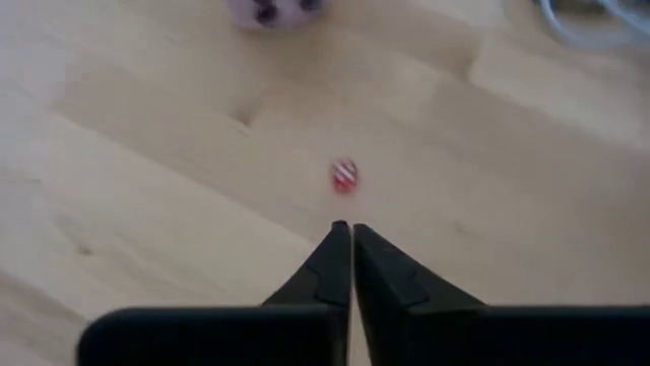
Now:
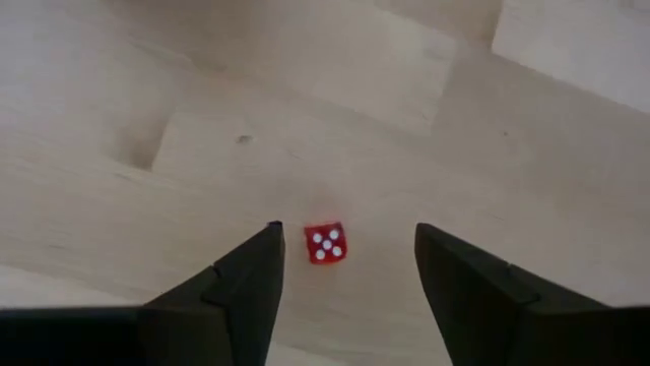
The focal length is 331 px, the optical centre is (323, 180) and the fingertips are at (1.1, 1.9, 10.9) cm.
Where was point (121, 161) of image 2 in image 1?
[234, 118]
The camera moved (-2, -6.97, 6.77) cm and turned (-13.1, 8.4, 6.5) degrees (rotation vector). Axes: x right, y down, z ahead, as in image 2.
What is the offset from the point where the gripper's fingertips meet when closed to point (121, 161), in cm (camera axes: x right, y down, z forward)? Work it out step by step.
Match in image 1: (234, 118)
Lens distortion: small
With the camera's turn undone = (234, 118) rotated by (13.1, -8.4, -6.5) degrees = (158, 44)
Parallax in y = 44 - 161 = -117 px
Pixels from centre = 44 - 180 = -136 px
Depth = (focal length · move down - pixels from centre · move ahead) / parallax = (331 · (-6.97) - (-136) · 6.77) / (-117) = (-2307.07 - (-920.72)) / (-117) = -1386.35 / (-117) = 11.8 cm
Right of the camera = (x - centre x) · depth / focal length = (121 - 323) · 11.8 / 331 = -7.2 cm
Down from the camera = (y - centre y) · depth / focal length = (161 - 180) · 11.8 / 331 = -0.7 cm
From the fingertips = (right, down, depth) - fingertips = (-7.2, -0.7, 11.8) - (1.1, 1.9, 10.9) = (-8.3, -2.6, 0.9) cm
Between the fingers? no
